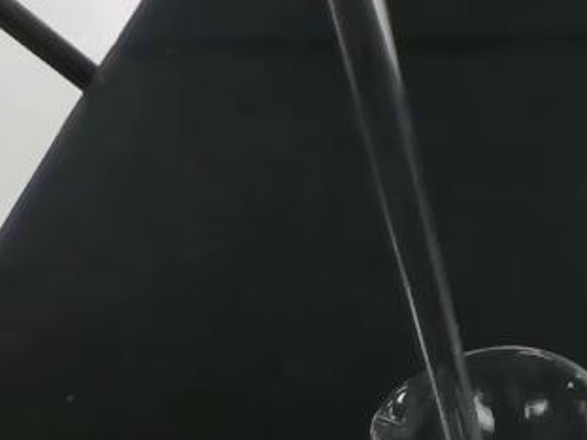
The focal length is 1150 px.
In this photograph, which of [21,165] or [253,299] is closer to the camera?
[253,299]

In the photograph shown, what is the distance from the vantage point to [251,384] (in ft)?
1.663

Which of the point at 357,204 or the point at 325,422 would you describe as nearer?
the point at 325,422

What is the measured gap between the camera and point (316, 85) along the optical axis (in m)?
0.633

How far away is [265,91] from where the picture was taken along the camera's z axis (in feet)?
2.105

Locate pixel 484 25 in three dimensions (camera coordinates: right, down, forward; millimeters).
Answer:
(99, -102, 628)

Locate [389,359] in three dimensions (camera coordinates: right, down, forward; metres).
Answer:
(0.041, 0.060, 0.496)

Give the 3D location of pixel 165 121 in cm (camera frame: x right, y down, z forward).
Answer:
(-7.2, -5.6, 64.8)

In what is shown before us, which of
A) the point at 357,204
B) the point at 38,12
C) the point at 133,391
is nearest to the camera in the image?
the point at 133,391

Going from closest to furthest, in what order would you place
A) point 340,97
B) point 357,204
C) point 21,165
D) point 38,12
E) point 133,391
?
point 133,391 → point 357,204 → point 340,97 → point 21,165 → point 38,12

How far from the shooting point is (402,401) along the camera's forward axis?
0.367 m

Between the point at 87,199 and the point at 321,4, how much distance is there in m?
0.181

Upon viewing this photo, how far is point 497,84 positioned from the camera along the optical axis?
594mm

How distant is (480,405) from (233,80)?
32.5 centimetres

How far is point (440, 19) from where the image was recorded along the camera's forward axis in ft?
2.103

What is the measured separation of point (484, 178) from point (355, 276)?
78mm

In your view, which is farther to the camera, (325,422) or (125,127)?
(125,127)

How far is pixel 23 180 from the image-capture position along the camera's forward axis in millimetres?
1822

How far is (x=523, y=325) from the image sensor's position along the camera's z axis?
48.9cm

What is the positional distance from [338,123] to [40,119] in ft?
4.581

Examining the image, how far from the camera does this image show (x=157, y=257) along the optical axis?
577mm

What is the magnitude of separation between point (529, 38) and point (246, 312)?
209 mm

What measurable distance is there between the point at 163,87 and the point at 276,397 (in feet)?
0.788
